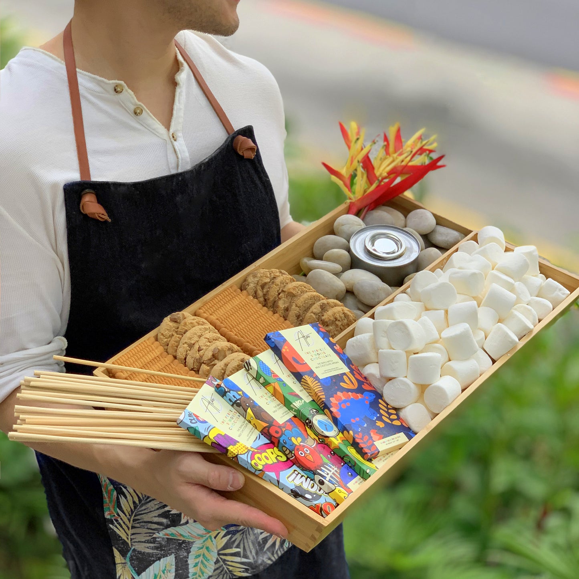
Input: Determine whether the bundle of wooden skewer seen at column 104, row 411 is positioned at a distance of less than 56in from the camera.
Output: yes
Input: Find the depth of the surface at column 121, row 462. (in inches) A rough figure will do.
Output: about 45in
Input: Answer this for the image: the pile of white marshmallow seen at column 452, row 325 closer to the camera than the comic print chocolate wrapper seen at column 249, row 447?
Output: no
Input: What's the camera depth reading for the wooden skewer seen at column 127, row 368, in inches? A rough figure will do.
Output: about 45in
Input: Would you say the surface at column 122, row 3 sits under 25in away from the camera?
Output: no
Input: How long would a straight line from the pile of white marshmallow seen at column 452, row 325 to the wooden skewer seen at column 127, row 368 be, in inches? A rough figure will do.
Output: about 16in
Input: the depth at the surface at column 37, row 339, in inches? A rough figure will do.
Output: about 48in
